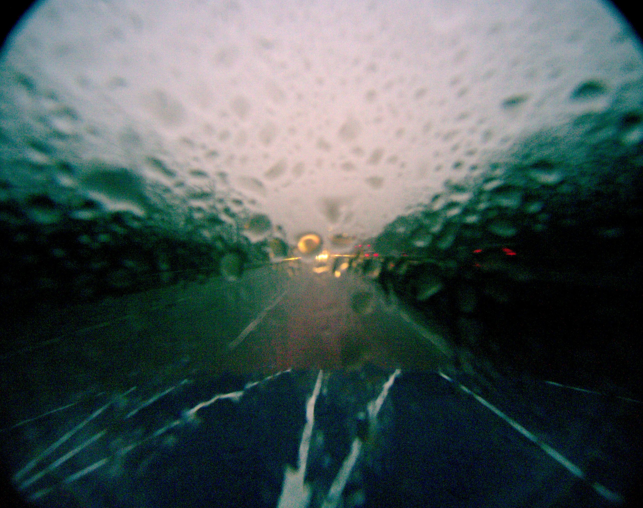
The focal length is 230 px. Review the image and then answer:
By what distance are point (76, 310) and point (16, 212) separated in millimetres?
21535

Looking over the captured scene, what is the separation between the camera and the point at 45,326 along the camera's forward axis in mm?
6085

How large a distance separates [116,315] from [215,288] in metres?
5.35

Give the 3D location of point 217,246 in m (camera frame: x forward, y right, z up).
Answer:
(55.56, -25.89, 2.37)

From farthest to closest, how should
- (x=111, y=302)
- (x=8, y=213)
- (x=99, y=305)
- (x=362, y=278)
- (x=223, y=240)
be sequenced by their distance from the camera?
(x=223, y=240) → (x=8, y=213) → (x=362, y=278) → (x=111, y=302) → (x=99, y=305)

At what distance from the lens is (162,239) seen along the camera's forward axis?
144 ft

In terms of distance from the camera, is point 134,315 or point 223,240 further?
point 223,240

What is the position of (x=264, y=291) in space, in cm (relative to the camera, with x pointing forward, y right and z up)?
(1090, -280, -166)

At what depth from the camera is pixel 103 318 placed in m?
6.72

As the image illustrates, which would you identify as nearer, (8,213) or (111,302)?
(111,302)

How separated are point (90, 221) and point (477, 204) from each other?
90765mm

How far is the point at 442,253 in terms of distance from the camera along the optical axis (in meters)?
68.9

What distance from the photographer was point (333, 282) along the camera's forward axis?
1122 cm

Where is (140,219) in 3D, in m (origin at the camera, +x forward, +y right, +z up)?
(37.01, -29.96, 6.04)

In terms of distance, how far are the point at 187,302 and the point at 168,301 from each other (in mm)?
903

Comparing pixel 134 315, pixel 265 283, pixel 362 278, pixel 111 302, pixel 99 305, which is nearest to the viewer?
pixel 134 315

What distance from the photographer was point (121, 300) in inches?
386

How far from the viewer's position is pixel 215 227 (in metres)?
57.4

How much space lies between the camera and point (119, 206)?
1709 inches

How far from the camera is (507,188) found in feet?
158

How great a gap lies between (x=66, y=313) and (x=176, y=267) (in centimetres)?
3297

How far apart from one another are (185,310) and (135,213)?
132ft
